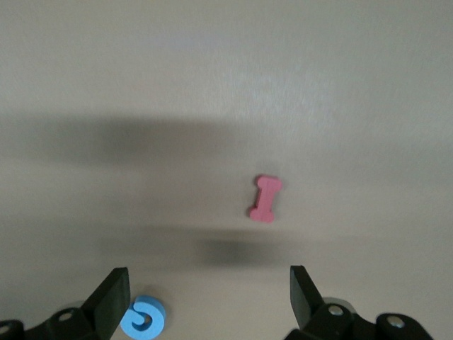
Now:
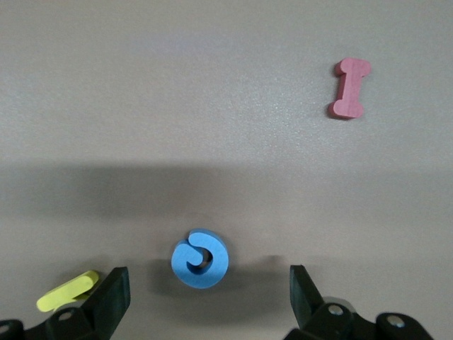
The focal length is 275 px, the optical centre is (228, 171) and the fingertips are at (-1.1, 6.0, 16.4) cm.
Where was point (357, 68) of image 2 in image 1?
[270, 185]
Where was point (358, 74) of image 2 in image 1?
[271, 190]
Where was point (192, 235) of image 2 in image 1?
[136, 303]
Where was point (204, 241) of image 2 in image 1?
[145, 308]
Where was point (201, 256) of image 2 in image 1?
[143, 318]
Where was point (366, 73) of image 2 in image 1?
[277, 189]
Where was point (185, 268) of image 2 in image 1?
[130, 327]
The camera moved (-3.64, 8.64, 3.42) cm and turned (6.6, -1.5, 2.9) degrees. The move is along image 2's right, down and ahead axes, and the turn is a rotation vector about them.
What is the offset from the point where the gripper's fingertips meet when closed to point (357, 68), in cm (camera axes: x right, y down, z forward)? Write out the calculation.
In image 1: (270, 185)
Lens distortion: small
Without the rotation = (270, 185) rotated by (-6.6, 1.5, -2.9) degrees = (279, 215)
Parallax in y = 215 - 68 = 147 px
Pixels from centre = 215 - 171 = 44 px
Depth = (focal length * move down - pixels from centre * move ahead) / parallax = (275 * 8.64 - 44 * 3.42) / 147 = (2376 - 150.48) / 147 = 2225.52 / 147 = 15.1 cm
Right of the camera = (x - centre x) * depth / focal length = (357 - 228) * 15.1 / 275 = 7.1 cm
Down from the camera = (y - centre y) * depth / focal length = (68 - 171) * 15.1 / 275 = -5.7 cm
From the fingertips = (right, down, depth) - fingertips = (7.1, -5.7, 15.1) - (-1.1, 6.0, 16.4) = (8.2, -11.7, -1.3) cm
Between the fingers? no
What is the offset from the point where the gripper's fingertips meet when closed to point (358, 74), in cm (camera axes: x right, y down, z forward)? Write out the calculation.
In image 1: (271, 190)
Lens distortion: small
Without the rotation = (271, 190) rotated by (-6.6, 1.5, -2.9) degrees = (281, 220)
Parallax in y = 220 - 74 = 146 px
Pixels from centre = 220 - 171 = 49 px
Depth = (focal length * move down - pixels from centre * move ahead) / parallax = (275 * 8.64 - 49 * 3.42) / 146 = (2376 - 167.58) / 146 = 2208.42 / 146 = 15.1 cm
Right of the camera = (x - centre x) * depth / focal length = (358 - 228) * 15.1 / 275 = 7.1 cm
Down from the camera = (y - centre y) * depth / focal length = (74 - 171) * 15.1 / 275 = -5.3 cm
From the fingertips = (right, down, depth) - fingertips = (7.1, -5.3, 15.1) - (-1.1, 6.0, 16.4) = (8.2, -11.3, -1.3) cm
Between the fingers? no
